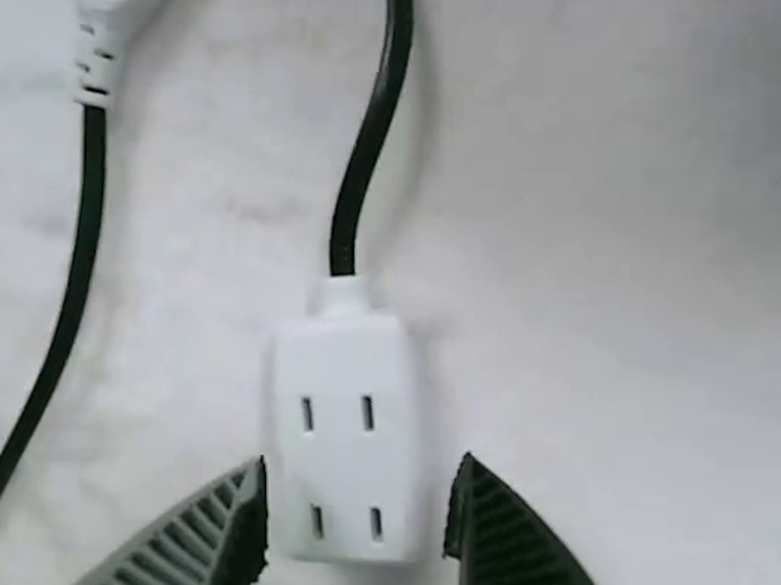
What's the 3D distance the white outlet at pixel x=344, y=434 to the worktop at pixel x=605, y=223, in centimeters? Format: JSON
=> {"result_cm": 6.6}
